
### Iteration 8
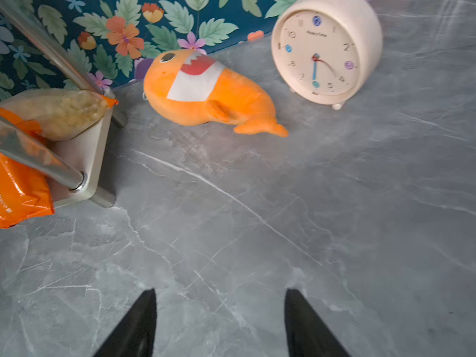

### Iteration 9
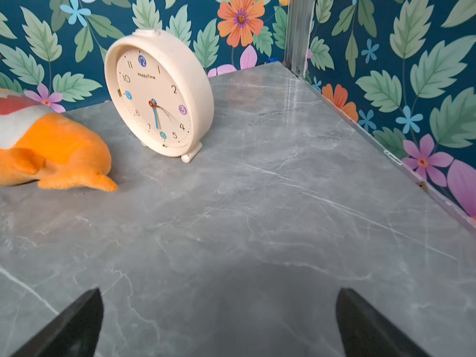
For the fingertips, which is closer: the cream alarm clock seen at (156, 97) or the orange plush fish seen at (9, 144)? The cream alarm clock is nearer.
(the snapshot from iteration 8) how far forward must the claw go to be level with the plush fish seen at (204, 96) 10.6 inches ahead.
